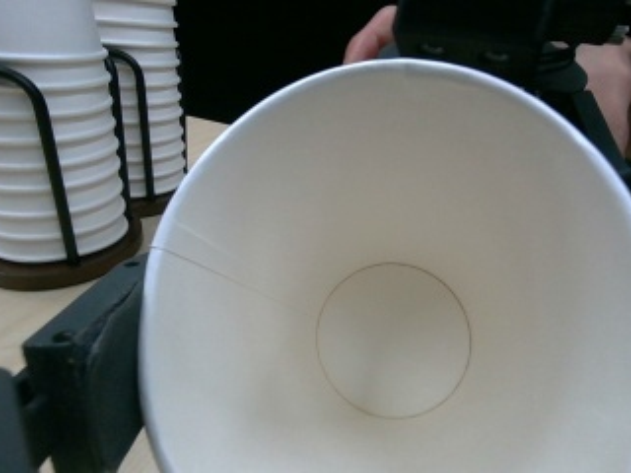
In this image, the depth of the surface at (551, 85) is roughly 13.7 cm.
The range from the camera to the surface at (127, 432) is 7.1 cm.
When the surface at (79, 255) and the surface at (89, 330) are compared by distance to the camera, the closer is the surface at (89, 330).
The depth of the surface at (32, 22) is 22.2 cm.
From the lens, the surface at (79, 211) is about 26.5 cm away.
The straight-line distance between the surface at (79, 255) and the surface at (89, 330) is 24.2 cm.
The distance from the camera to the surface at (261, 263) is 9.3 cm.
